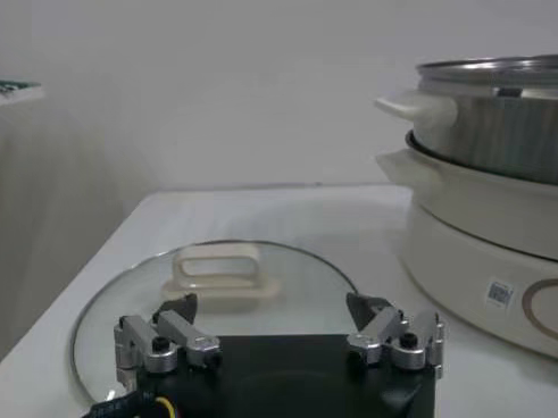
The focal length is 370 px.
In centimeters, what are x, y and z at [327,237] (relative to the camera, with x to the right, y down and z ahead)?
(6.6, 4.0, 51.8)

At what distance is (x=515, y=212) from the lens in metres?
0.29

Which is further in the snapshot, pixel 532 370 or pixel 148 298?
pixel 148 298

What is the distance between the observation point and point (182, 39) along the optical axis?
2.008 ft

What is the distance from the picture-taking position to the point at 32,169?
68.8 cm

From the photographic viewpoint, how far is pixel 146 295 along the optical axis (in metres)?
0.40

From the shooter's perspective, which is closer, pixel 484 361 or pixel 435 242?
pixel 484 361

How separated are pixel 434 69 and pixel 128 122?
527 mm

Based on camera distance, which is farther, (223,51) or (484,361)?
(223,51)

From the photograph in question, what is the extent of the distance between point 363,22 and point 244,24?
0.19 meters

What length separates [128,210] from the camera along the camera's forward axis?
72.5 centimetres

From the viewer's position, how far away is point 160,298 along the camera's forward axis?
39.6cm

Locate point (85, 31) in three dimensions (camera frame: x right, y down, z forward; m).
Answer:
(-0.323, -0.297, 0.601)

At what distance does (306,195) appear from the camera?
666 mm

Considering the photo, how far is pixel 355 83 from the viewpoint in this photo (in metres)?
0.65

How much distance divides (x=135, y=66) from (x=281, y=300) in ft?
1.58

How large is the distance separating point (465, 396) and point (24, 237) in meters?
0.82

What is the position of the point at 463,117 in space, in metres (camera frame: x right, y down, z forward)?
(0.142, -0.071, 0.298)

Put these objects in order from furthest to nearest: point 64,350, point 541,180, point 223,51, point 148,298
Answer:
1. point 223,51
2. point 148,298
3. point 64,350
4. point 541,180

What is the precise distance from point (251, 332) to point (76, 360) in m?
0.16

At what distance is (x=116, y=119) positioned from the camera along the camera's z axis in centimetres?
65.8

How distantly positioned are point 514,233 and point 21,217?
0.83m

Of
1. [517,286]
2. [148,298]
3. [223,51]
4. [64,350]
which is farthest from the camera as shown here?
[223,51]
